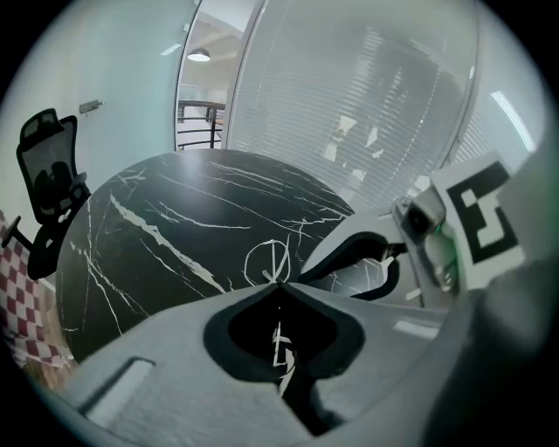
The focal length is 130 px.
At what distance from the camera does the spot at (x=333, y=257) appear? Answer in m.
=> 0.12 meters
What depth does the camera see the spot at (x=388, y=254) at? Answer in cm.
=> 10 centimeters
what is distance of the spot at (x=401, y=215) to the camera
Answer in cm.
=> 9 centimeters
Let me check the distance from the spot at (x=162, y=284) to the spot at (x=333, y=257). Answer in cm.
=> 21 centimeters
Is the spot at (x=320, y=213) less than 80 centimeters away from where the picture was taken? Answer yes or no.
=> Yes
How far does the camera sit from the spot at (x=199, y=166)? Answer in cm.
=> 37 centimeters
